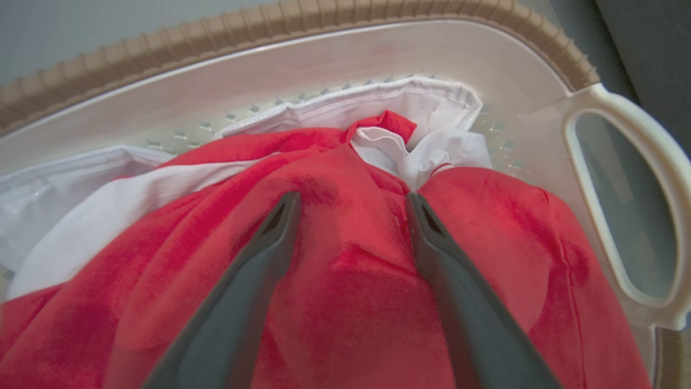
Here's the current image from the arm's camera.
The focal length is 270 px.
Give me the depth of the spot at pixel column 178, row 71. 92 mm.
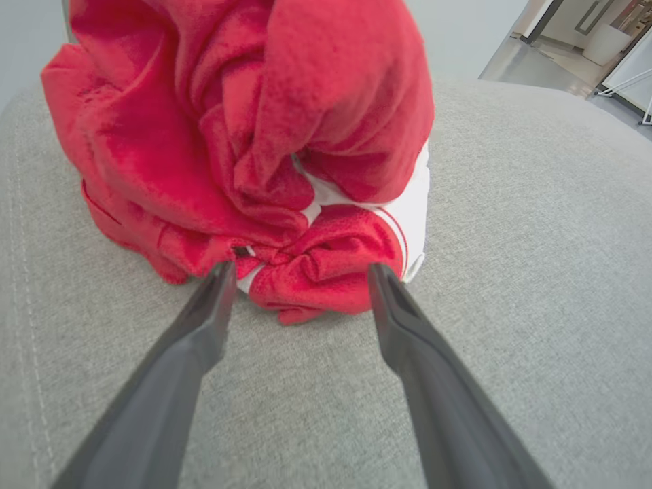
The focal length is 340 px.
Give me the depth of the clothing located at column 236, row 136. 95 mm.
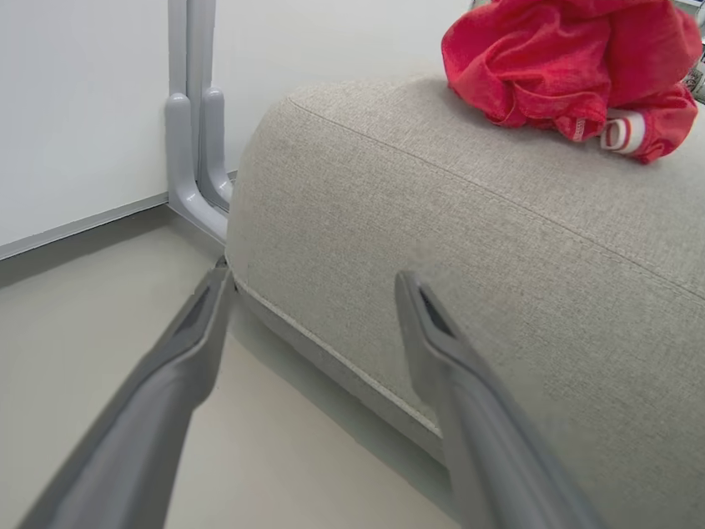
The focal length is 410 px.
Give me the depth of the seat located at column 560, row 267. 294 mm.
